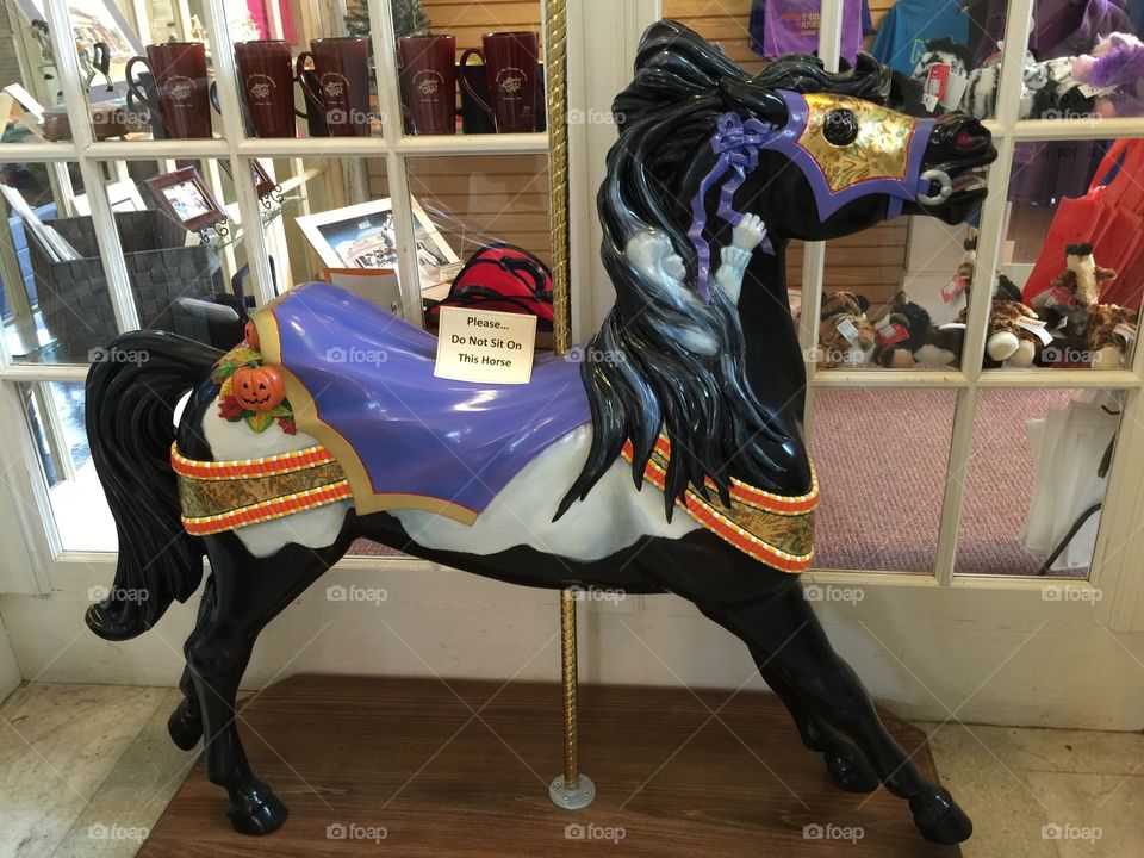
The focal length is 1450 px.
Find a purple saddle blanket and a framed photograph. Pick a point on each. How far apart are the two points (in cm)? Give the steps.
Purple saddle blanket: pixel (410, 404), depth ≈ 177.3 cm
Framed photograph: pixel (378, 240), depth ≈ 211.6 cm
Gap across the image ≈ 26.1 cm
Depth gap = 211.6 - 177.3 = 34.3 cm
Distance = sqrt(gap across the image^2 + depth gap^2) = sqrt(26.1^2 + 34.3^2) = 43.1 cm
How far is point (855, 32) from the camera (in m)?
1.95
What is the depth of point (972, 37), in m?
1.93
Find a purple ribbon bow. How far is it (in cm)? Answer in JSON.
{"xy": [738, 162], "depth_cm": 164.5}
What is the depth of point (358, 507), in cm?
182.5
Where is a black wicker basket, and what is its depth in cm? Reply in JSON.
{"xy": [147, 278], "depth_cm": 218.6}
